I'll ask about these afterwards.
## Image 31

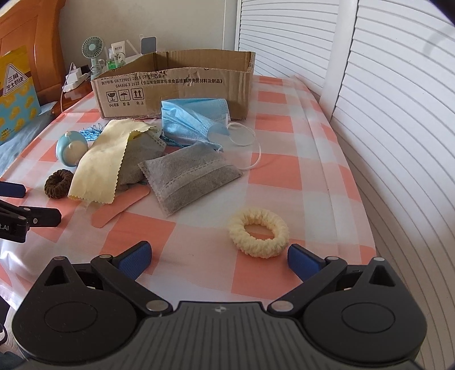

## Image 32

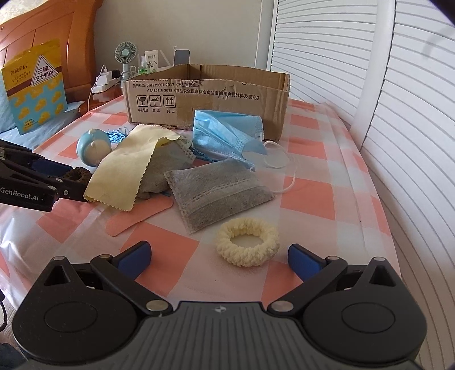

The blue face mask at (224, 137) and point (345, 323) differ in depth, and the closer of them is point (345, 323).
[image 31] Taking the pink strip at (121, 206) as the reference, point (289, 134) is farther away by three inches.
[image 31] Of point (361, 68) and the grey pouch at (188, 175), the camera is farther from point (361, 68).
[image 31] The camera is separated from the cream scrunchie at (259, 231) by six inches.
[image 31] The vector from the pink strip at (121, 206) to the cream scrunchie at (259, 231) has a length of five inches.
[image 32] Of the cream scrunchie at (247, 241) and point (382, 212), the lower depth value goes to the cream scrunchie at (247, 241).
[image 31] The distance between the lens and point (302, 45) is seventeen inches.
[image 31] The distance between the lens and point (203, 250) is six inches.
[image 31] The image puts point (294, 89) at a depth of sixteen inches.
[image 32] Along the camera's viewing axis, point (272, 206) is eight inches out.
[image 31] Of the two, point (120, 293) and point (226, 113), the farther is point (226, 113).
